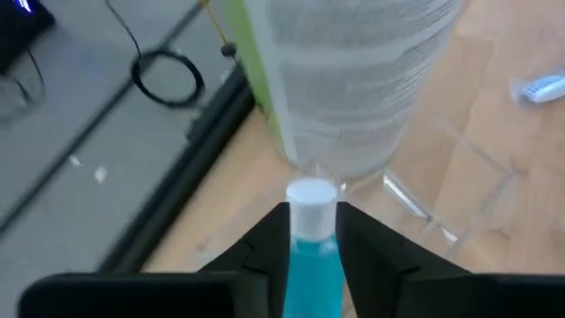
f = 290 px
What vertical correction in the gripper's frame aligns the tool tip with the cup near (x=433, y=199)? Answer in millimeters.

34 millimeters down

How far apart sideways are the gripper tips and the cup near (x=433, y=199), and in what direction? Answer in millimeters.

90 millimeters right

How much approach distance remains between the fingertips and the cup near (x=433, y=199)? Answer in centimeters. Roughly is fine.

8 centimeters

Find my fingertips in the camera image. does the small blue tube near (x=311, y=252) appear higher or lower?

lower

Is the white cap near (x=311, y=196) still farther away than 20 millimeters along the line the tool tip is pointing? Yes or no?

no

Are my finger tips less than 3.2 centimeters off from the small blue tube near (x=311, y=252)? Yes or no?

yes

